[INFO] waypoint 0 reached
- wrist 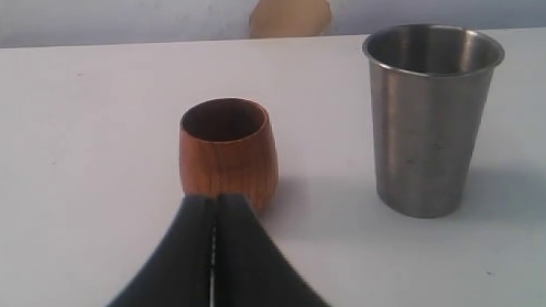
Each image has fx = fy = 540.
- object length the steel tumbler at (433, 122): 0.141 m
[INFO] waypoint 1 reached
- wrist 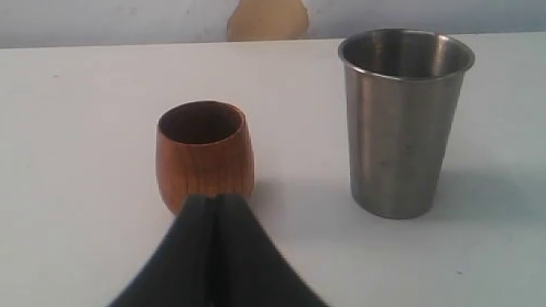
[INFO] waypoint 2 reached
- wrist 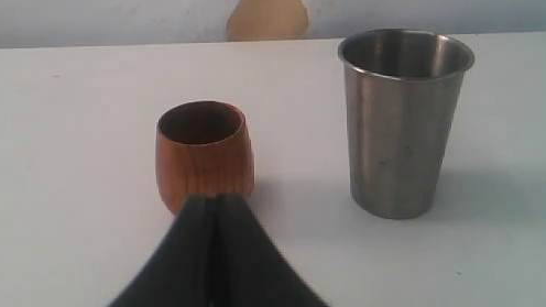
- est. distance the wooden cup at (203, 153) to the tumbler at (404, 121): 0.137 m
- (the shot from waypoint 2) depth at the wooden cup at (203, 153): 0.383 m
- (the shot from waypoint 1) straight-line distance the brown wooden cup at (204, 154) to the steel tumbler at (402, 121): 0.135 m
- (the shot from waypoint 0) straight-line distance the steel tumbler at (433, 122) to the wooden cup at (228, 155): 0.137 m
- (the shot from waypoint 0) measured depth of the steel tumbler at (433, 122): 0.352 m
